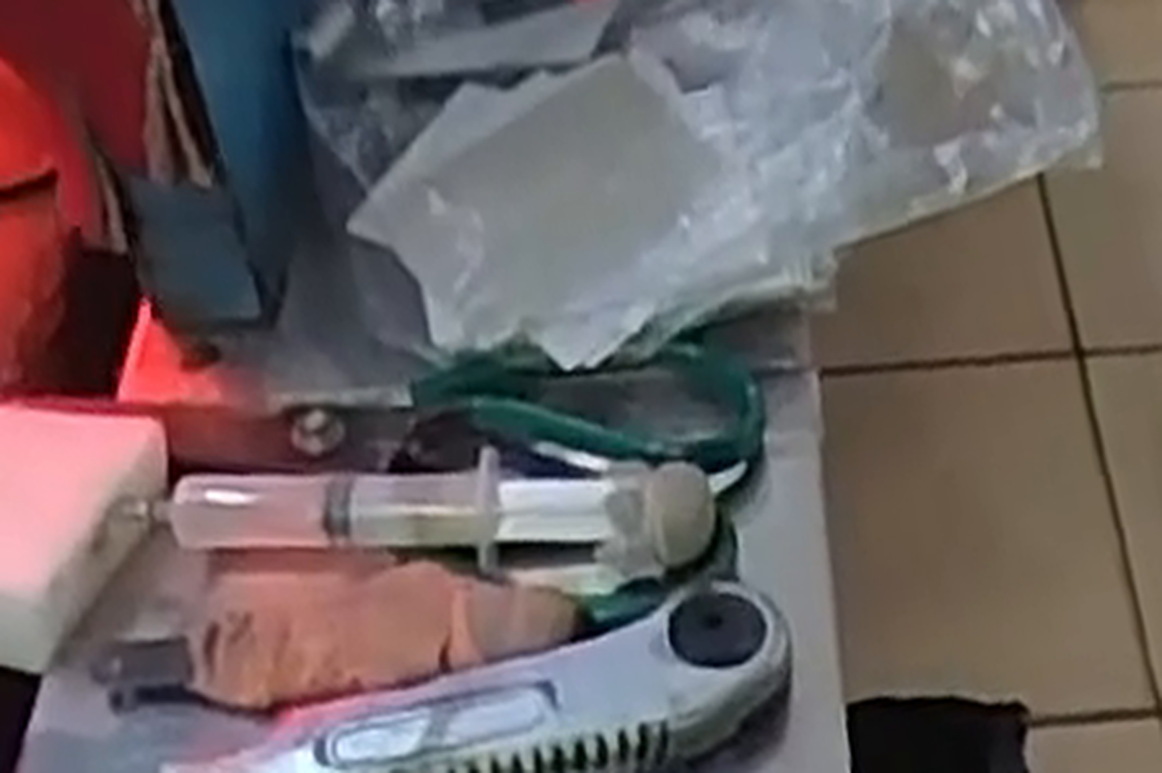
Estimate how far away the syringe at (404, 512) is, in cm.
51.3
